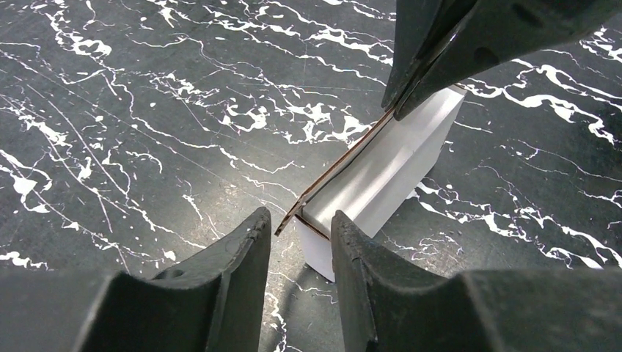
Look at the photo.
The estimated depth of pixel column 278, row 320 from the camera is 21.2 centimeters.
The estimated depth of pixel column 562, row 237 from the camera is 23.6 centimeters.
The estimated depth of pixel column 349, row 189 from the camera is 16.5 centimeters.
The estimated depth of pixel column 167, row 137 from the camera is 27.8 centimeters.
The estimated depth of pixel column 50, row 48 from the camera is 32.8 centimeters.
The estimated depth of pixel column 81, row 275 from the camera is 3.4 centimeters.
